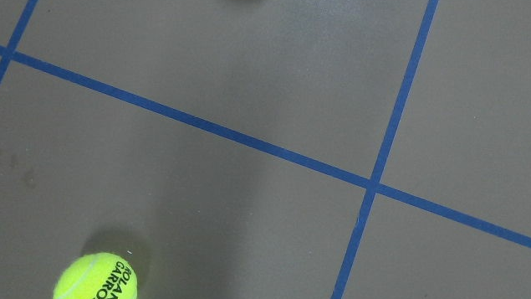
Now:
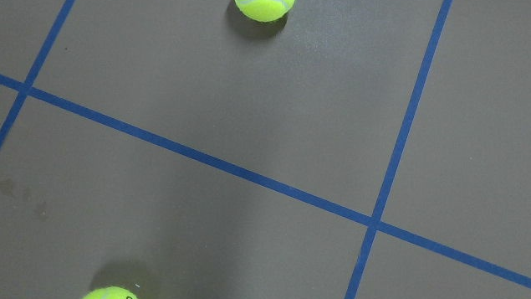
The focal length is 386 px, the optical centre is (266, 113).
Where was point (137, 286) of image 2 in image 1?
[129, 252]
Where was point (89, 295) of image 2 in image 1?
[78, 260]
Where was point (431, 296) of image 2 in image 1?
[432, 258]
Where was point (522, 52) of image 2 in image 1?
[529, 5]
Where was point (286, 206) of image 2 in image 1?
[281, 169]
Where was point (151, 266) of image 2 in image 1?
[143, 232]
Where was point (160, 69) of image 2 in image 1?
[148, 29]
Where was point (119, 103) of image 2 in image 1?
[106, 66]
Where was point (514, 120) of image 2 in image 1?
[520, 76]
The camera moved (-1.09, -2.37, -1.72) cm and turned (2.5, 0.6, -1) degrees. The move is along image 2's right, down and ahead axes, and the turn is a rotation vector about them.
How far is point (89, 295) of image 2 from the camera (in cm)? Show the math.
Same point in image 1: (78, 260)
Lens distortion: small
Without the rotation = (78, 260) rotated by (-2.5, -0.6, 1) degrees = (67, 277)
Disparity in x = 67 − 89 = -22 px
Pixels from centre = 67 − 266 = -199 px
Depth = (focal length × move right − pixels from centre × move ahead) / disparity = (386 × (-1.09) − (-199) × (-1.72)) / (-22) = (-420.74 − 342.28) / (-22) = -763.02 / (-22) = 34.7 cm
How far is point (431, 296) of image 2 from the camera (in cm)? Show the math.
Same point in image 1: (432, 258)
Lens distortion: small
Without the rotation = (432, 258) rotated by (-2.5, -0.6, 1) degrees = (427, 280)
Disparity in y = 280 − 296 = -16 px
Pixels from centre = 280 − 113 = 167 px
Depth = (focal length × move down − pixels from centre × move ahead) / disparity = (386 × (-2.37) − 167 × (-1.72)) / (-16) = (-914.82 − (-287.24)) / (-16) = -627.58 / (-16) = 39.2 cm
